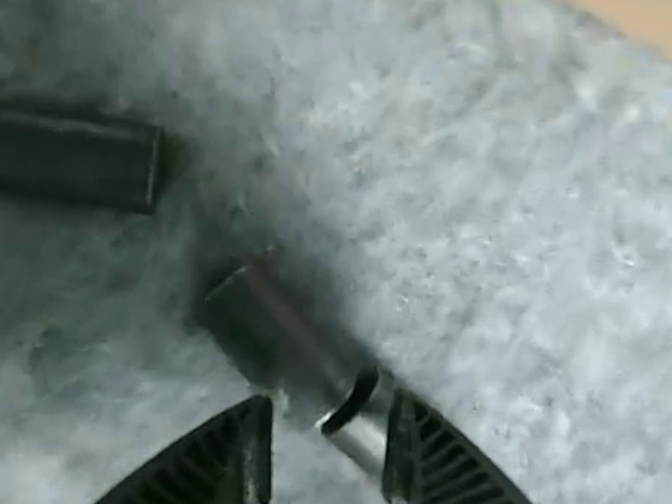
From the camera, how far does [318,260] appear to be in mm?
147

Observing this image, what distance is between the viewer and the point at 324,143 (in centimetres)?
14.9

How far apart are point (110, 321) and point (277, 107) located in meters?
0.058

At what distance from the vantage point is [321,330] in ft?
0.462

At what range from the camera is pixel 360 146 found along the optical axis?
5.92 inches

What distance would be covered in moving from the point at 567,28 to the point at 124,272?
116mm

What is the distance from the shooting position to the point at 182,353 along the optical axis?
14.0 cm

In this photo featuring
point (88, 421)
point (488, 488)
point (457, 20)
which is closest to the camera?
point (488, 488)

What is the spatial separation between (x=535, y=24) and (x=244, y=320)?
97 millimetres

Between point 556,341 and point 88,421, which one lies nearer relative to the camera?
point 88,421

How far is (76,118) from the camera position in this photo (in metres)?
0.129

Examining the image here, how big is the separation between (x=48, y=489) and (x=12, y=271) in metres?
0.045

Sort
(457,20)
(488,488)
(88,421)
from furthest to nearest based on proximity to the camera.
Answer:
(457,20) > (88,421) > (488,488)

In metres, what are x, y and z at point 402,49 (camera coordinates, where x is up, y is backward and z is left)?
(0.045, -0.154, -0.015)

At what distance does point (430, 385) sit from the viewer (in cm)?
15.1

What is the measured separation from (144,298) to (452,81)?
84mm

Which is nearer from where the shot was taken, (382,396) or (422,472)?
(422,472)

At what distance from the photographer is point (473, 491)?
0.099 meters

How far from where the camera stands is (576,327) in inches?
6.24

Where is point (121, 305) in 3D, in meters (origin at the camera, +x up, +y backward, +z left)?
(-0.011, -0.138, 0.045)

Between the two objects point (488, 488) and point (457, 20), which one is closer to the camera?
point (488, 488)

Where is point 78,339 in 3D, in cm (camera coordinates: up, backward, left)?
(-1.8, -13.6, 5.3)
